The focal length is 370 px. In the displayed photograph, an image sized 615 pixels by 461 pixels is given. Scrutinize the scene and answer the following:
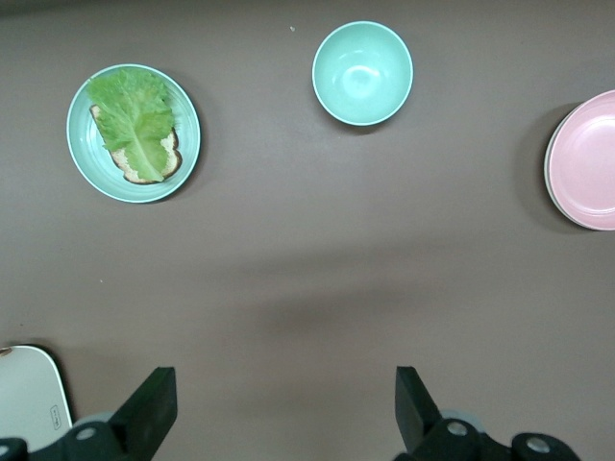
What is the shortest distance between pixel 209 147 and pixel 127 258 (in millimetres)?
223

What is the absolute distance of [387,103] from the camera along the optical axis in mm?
527

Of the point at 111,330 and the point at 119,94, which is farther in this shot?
the point at 111,330

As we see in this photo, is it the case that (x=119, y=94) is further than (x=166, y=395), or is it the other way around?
(x=119, y=94)

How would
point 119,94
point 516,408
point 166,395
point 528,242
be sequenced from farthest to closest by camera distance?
point 516,408
point 528,242
point 119,94
point 166,395

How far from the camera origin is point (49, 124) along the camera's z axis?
56.9 centimetres

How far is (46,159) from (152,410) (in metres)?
0.601

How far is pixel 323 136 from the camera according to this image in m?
0.561

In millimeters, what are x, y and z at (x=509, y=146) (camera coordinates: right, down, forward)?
(299, -132, 554)

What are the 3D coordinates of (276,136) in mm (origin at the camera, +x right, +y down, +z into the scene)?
(-52, -148, 563)

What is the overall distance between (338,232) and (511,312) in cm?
30.5

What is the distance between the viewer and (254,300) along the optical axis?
0.597m

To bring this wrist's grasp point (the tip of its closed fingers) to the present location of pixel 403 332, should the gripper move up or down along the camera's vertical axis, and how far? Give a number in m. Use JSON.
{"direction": "down", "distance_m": 0.096}

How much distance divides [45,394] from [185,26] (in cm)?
62.6

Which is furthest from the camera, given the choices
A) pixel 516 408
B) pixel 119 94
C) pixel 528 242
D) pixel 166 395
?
pixel 516 408

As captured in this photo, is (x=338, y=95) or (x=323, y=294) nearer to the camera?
(x=338, y=95)

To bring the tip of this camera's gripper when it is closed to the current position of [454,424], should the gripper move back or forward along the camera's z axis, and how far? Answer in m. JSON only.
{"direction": "back", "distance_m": 0.059}

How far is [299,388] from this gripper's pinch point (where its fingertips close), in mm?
492

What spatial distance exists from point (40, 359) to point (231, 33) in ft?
1.980

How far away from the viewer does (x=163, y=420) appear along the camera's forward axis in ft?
0.453

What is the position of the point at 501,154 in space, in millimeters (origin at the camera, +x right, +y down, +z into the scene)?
(286, -121, 556)

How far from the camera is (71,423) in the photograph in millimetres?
637

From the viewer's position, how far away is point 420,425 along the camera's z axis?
0.114 metres

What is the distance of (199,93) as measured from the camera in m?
0.557

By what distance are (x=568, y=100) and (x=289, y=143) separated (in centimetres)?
41.6

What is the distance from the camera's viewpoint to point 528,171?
1.832 ft

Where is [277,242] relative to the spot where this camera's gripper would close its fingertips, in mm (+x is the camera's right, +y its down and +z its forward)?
(-42, -50, 420)
